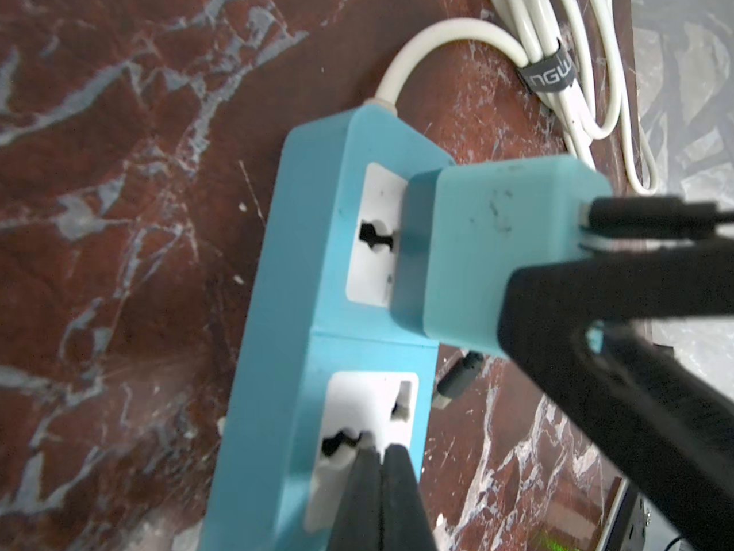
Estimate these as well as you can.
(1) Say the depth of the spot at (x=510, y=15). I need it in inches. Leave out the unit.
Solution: 7.1
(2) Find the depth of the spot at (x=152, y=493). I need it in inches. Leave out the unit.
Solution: 3.9
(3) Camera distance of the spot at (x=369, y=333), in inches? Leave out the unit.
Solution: 3.9
